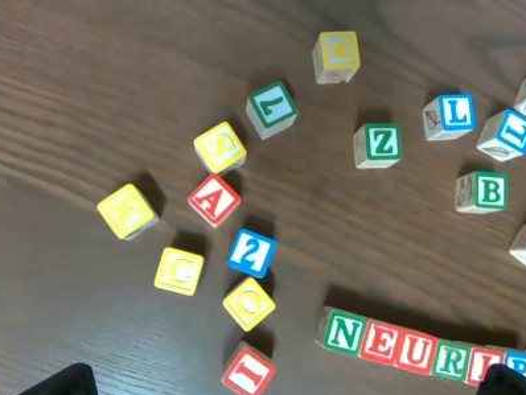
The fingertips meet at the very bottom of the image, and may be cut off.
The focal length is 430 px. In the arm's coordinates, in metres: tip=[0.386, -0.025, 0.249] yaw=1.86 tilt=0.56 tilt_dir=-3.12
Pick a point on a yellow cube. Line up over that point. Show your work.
Yellow cube: at (247, 303)
Where the gripper would land: (231, 308)
Gap right in the picture ≈ 0.012 m
Gap up in the picture ≈ 0.004 m
Picture right, in the arm's axes = (cos(yaw), sin(yaw)) = (cos(1.86), sin(1.86)) = (-0.285, 0.958)
Picture up, in the arm's axes = (-sin(yaw), cos(yaw)) = (-0.958, -0.285)
Move = gap right × picture right + gap up × picture up = 0.012 × (-0.285, 0.958) + 0.004 × (-0.958, -0.285) = (-0.007, 0.010) m
New position = tip + move = (0.386, -0.025) + (-0.007, 0.010) = (0.379, -0.015) m
Length of the move = √((-0.007)² + 0.010²) = 0.012 m
Lined up before the move (within 0.02 m)? 0.012 < 0.02, so yes
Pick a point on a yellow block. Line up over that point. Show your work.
Yellow block: at (180, 266)
Where the gripper would land: (231, 308)
Gap right in the picture ≈ -0.038 m
Gap up in the picture ≈ 0.030 m
Picture right, in the arm's axes = (cos(yaw), sin(yaw)) = (cos(1.86), sin(1.86)) = (-0.285, 0.958)
Picture up, in the arm's axes = (-sin(yaw), cos(yaw)) = (-0.958, -0.285)
Move = gap right × picture right + gap up × picture up = -0.038 × (-0.285, 0.958) + 0.030 × (-0.958, -0.285) = (-0.018, -0.045) m
New position = tip + move = (0.386, -0.025) + (-0.018, -0.045) = (0.368, -0.070) m
Length of the move = √((-0.018)² + (-0.045)²) = 0.048 m
Lined up before the move (within 0.02 m)? 0.048 ≥ 0.02, so no
